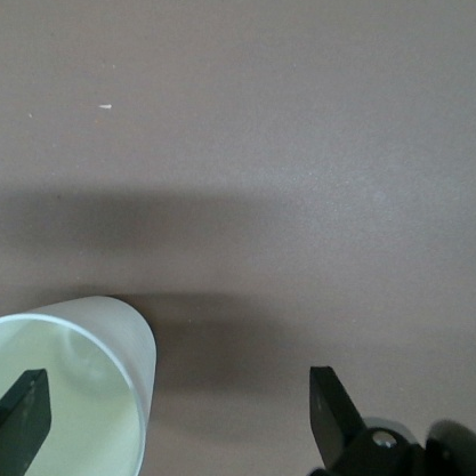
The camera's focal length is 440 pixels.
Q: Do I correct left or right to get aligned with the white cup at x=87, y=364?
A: left
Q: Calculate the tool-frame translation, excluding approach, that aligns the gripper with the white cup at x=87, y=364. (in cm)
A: left by 4.9 centimetres; down by 2.3 centimetres
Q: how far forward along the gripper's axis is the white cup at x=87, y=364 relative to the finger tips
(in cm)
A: approximately 5.5 centimetres
